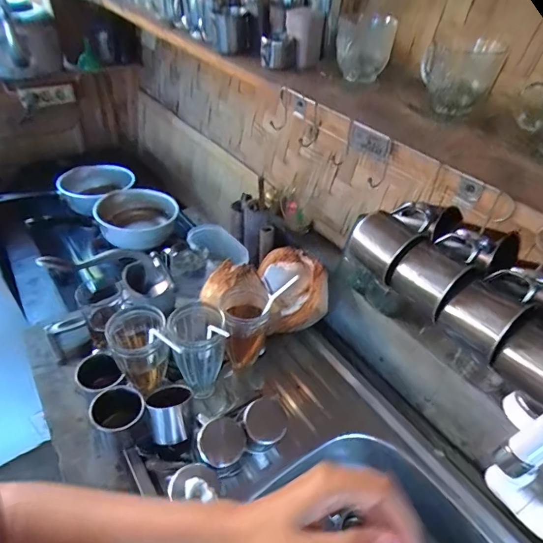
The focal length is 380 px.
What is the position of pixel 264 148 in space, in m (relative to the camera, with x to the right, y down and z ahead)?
(-0.018, -0.310, 0.964)

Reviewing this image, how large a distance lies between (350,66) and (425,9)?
139 millimetres

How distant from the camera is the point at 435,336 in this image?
0.636 m

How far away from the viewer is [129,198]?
1003 mm

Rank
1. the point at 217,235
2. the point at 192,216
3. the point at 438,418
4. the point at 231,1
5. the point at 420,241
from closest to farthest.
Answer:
the point at 420,241 < the point at 438,418 < the point at 231,1 < the point at 217,235 < the point at 192,216

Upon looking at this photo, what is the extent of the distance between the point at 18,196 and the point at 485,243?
1.039 m

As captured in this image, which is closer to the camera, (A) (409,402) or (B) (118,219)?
(A) (409,402)

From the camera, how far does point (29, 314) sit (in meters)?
1.002

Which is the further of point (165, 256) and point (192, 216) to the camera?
point (192, 216)

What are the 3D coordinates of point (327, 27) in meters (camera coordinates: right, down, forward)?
(0.092, -0.398, 0.624)

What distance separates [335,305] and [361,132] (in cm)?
38.0

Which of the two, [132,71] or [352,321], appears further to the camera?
[132,71]

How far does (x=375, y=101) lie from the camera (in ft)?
1.742

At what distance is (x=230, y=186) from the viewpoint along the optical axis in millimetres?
1141

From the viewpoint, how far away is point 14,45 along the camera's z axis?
4.136 ft

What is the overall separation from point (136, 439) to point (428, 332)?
19.39 inches

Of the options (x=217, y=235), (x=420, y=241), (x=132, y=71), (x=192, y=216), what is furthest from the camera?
(x=132, y=71)

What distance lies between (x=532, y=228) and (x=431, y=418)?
40.7 cm

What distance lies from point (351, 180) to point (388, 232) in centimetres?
36.0

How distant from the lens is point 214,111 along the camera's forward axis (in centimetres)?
107.4

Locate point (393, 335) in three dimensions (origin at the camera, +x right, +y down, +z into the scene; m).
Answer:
(0.214, 0.112, 0.672)

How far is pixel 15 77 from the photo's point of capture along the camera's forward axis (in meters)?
1.239

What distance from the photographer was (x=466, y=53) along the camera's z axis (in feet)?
1.525
